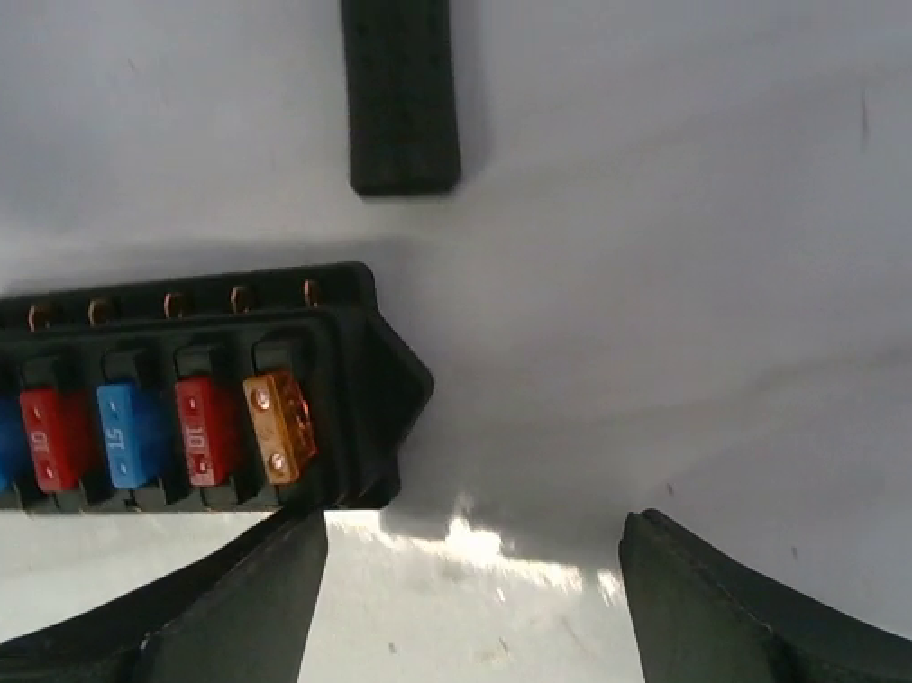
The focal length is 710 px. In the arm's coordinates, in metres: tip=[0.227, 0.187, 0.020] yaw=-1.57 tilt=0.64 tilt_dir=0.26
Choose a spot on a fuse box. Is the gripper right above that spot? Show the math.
Fuse box: pixel (175, 406)
Where the gripper would land: (467, 509)
Offset right in the picture: about -0.052 m
Offset up in the picture: about 0.027 m
Picture right, in the arm's axes = (cos(yaw), sin(yaw)) = (cos(-1.57), sin(-1.57)) = (0.001, -1.000)
Picture up, in the arm's axes = (-sin(yaw), cos(yaw)) = (1.000, 0.001)
Move = offset right * picture right + offset up * picture up = -0.052 * (0.001, -1.000) + 0.027 * (1.000, 0.001) = (0.027, 0.052) m
Target = tip + move = (0.227, 0.187) + (0.027, 0.052) = (0.254, 0.239) m
Distance to move = sqrt(0.027^2 + 0.052^2) = 0.059 m
Lined up (within 0.02 m)? 0.059 >= 0.02, so no
